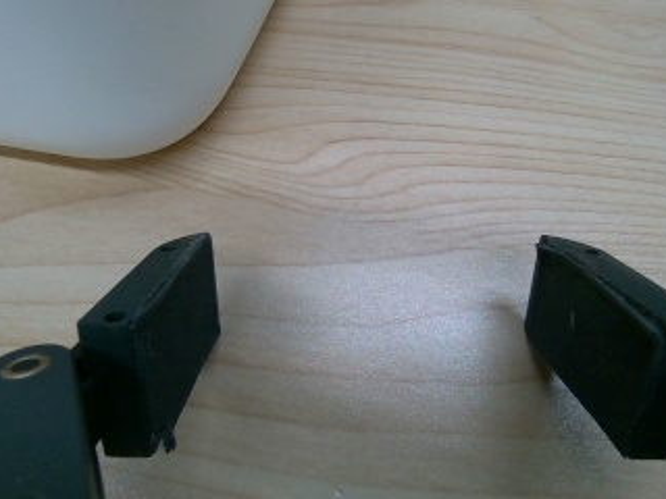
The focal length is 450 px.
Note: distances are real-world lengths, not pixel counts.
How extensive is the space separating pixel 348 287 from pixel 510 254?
41 mm

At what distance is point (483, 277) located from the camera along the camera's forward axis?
0.11 metres

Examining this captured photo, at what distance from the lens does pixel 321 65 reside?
13.9 cm

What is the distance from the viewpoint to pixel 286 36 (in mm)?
144

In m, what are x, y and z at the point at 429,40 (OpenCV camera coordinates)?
(0.031, -0.067, 0.144)

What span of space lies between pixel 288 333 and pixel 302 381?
0.036 feet

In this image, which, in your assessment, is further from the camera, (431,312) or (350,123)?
(350,123)

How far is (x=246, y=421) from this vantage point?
0.09 m

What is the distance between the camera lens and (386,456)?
9.1cm

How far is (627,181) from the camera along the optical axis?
0.398 ft

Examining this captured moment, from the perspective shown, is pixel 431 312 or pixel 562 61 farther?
pixel 562 61

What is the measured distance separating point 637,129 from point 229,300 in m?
0.12

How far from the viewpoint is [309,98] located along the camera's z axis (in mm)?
132

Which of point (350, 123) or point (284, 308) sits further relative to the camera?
point (350, 123)

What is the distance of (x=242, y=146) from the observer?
4.90 inches

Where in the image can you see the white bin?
[73, 71]

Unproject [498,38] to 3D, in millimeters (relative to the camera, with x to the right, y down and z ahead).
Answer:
(53, -68, 145)
